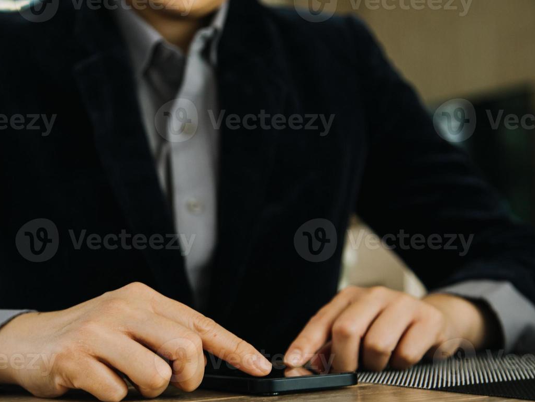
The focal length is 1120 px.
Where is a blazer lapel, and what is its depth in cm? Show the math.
Position in the image: (126, 143)
Edges: (85, 9), (175, 298)
Apparent size = √((175 - 85)² + (298 - 9)²) = 303 px
True size ≈ 25.8 cm
Distance = focal length × true size / apparent size = 1120 × 25.8 / 303 = 95.4 cm
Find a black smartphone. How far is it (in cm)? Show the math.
Position in the image: (273, 380)
Edges: (202, 380), (356, 381)
Apparent size = √((356 - 202)² + (381 - 380)²) = 154 px
True size ≈ 8.6 cm
Distance = focal length × true size / apparent size = 1120 × 8.6 / 154 = 62.5 cm
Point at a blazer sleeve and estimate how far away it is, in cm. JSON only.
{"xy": [446, 199], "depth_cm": 111.2}
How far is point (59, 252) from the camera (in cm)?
98.6
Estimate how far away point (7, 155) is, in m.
0.985
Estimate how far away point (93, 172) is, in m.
0.975
